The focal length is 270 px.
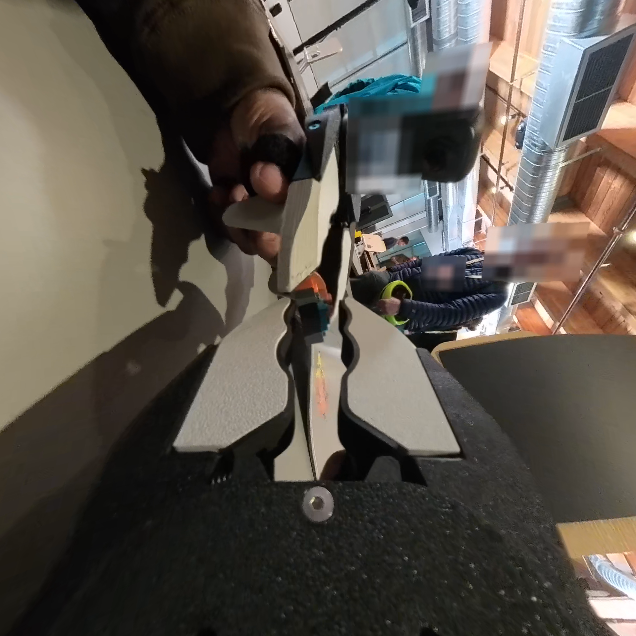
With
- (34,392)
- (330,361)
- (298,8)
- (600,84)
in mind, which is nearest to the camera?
(34,392)

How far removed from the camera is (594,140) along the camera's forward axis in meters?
2.477

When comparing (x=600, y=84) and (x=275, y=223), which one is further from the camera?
(x=600, y=84)

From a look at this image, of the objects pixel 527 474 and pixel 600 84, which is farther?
pixel 600 84

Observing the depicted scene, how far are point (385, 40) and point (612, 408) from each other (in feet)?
20.177

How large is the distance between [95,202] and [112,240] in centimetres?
1.8

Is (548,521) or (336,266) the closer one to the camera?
(548,521)

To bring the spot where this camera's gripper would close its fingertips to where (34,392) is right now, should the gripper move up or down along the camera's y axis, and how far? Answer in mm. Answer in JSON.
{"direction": "down", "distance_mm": 33}

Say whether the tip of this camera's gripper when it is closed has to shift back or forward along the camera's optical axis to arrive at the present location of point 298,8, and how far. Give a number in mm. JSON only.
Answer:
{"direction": "forward", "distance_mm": 3847}

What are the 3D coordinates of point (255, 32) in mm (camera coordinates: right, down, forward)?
(-41, -190, 177)

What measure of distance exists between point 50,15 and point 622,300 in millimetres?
4187

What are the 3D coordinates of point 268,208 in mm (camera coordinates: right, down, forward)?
(-27, -58, 142)

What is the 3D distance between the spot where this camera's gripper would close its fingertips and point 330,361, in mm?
195

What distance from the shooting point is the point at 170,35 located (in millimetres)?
165

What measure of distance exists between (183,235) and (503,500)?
20.3 centimetres

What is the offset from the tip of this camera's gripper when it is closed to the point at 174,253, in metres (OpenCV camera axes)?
(-0.089, -0.032, 0.022)

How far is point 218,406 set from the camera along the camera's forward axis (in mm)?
72

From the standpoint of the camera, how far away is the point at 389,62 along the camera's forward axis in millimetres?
4604

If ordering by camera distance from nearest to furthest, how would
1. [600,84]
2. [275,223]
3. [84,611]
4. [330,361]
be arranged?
[84,611] < [275,223] < [330,361] < [600,84]

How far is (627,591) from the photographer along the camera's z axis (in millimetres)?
3289

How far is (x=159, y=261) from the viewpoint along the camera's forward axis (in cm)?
15.4

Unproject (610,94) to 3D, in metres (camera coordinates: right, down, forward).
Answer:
(2.156, -1.650, 1.968)

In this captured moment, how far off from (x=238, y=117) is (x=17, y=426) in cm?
19.9

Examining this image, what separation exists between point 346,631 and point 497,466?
45mm

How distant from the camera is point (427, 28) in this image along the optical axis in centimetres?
404.8

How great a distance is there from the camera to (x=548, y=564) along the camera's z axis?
0.047m

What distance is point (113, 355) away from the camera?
114 millimetres
